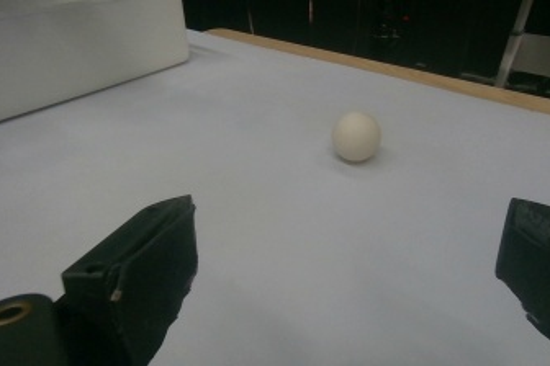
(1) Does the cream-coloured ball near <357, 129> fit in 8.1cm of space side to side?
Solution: Yes.
